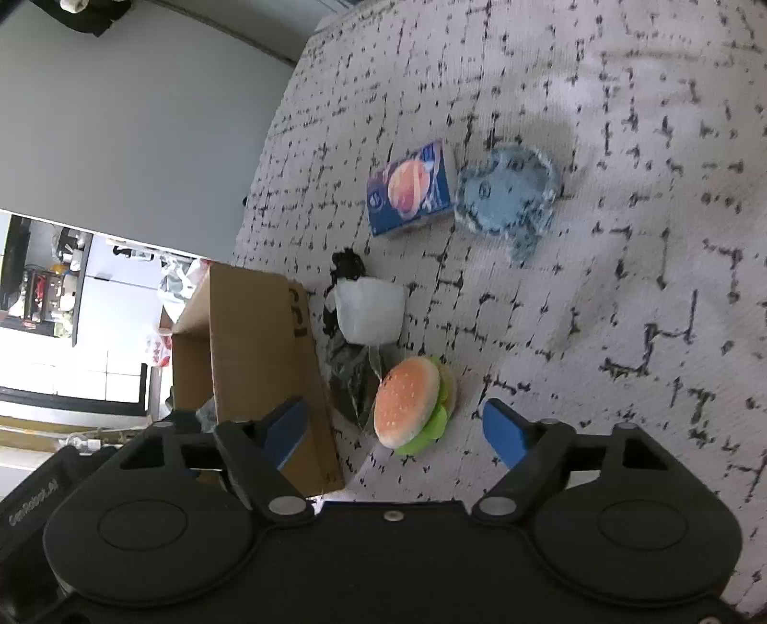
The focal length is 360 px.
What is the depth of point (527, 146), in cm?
19.5
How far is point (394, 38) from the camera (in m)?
0.288
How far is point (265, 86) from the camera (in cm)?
120.8
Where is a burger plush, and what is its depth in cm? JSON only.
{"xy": [413, 408], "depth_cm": 18.6}
